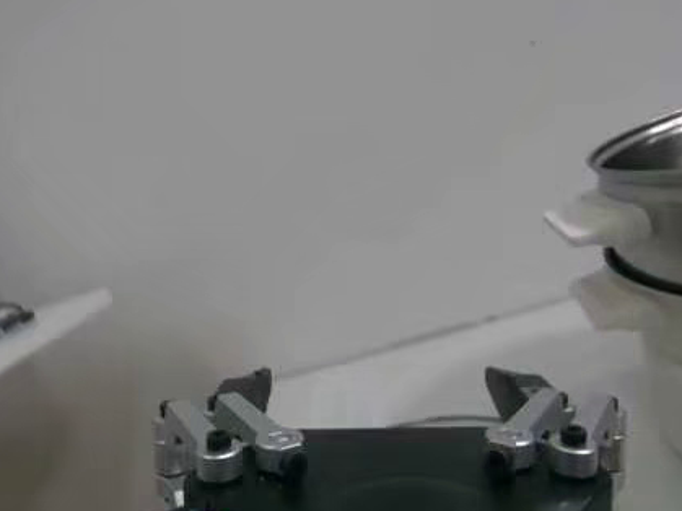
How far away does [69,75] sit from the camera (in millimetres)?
701

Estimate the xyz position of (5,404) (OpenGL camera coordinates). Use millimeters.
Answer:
(-518, -230, -830)

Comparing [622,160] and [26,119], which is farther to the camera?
[26,119]

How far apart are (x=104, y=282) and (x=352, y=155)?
1.294ft

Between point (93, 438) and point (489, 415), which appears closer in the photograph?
point (489, 415)

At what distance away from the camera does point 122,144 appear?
71.4 cm

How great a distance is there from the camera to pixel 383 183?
68.8 centimetres

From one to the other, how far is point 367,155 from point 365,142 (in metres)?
0.016

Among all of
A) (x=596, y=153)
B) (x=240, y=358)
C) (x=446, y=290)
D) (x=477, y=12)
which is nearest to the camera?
(x=596, y=153)

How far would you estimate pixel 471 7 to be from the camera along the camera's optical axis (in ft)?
2.054

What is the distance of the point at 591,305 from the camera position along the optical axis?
360mm

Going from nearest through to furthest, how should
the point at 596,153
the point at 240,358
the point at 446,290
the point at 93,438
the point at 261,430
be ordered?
the point at 261,430, the point at 596,153, the point at 446,290, the point at 240,358, the point at 93,438

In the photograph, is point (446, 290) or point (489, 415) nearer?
point (489, 415)

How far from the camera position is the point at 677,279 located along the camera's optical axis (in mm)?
303

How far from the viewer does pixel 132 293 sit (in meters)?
0.763

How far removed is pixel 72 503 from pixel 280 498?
0.891 metres

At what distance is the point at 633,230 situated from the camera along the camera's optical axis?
311 millimetres

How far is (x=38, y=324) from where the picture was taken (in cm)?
55.7

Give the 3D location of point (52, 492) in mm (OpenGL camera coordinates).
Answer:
(-461, -379, -858)

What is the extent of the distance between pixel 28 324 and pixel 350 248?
382 millimetres

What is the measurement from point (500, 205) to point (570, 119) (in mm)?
131

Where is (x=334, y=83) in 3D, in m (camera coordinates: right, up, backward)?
(-0.008, 0.212, -0.665)

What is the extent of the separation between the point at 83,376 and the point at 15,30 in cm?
48.6
